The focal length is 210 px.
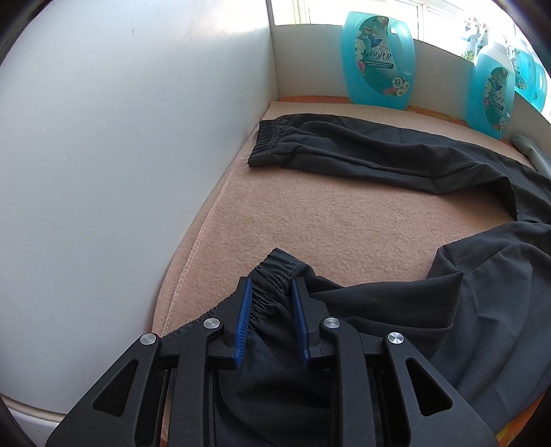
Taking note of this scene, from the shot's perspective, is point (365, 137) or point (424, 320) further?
point (365, 137)

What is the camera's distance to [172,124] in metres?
0.134

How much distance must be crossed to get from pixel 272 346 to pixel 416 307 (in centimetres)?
8.4

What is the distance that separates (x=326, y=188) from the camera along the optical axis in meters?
0.183

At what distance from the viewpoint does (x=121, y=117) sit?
87mm

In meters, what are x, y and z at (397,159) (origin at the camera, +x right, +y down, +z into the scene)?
(0.128, -0.069, 0.181)

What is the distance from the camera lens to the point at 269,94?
1.185ft

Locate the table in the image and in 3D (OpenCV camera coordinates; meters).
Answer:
[310, 220], at (0.029, -0.005, 0.161)

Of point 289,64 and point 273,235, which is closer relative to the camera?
point 273,235

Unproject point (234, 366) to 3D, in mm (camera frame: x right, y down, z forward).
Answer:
(-14, 50, 63)

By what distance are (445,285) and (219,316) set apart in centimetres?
12.4

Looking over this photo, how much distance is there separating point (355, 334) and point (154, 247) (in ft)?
0.442

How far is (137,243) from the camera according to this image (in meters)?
0.116

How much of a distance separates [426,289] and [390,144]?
0.507 ft

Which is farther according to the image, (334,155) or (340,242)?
(334,155)

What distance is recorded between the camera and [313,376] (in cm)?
8.1

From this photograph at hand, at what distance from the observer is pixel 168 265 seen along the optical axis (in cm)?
14.9

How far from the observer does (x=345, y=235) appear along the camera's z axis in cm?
14.8
